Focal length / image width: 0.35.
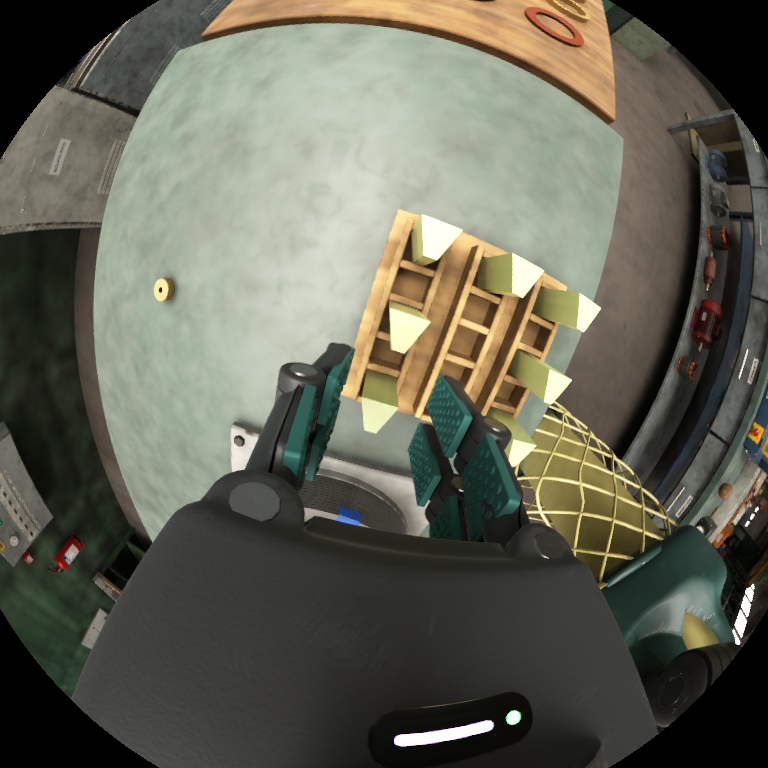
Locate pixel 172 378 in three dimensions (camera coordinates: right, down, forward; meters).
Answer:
(-0.263, -0.007, 0.261)

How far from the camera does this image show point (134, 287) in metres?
0.216

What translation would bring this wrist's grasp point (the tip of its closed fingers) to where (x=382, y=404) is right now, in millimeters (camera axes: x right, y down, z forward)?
(-1, -3, 48)

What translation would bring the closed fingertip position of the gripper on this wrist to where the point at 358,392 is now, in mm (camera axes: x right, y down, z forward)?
(-22, -9, 104)

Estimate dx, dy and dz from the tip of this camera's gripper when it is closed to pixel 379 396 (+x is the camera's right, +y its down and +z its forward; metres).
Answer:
(-0.003, -0.008, 0.056)

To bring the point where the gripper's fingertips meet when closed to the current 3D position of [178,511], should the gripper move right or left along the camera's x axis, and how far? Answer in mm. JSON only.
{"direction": "left", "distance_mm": 29}

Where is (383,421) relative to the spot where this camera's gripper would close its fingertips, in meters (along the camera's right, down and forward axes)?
(0.000, 0.009, 0.053)

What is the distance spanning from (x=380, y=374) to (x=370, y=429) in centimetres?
5.8

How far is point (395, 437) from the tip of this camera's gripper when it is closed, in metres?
0.161

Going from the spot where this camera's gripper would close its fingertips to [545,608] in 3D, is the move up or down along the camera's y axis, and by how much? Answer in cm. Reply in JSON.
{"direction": "down", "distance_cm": 1.7}

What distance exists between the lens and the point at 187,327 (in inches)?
9.37

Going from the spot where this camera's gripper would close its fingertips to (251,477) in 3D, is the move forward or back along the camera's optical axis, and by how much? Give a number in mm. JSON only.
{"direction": "back", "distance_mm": 89}

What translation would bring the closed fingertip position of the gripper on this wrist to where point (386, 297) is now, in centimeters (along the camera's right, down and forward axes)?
(0.2, -8.4, 7.4)

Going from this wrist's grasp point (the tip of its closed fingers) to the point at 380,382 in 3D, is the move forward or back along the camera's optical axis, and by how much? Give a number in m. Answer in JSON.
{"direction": "forward", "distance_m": 0.081}

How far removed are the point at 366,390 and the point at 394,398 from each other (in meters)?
0.021

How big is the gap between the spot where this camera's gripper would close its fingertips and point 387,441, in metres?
0.164

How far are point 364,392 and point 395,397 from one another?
2.4 centimetres

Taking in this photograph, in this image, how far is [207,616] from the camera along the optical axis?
1.6cm

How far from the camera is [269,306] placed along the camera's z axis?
23.3 centimetres

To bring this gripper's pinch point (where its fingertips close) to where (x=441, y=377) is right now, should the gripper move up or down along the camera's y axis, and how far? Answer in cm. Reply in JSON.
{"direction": "up", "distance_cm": 2.0}
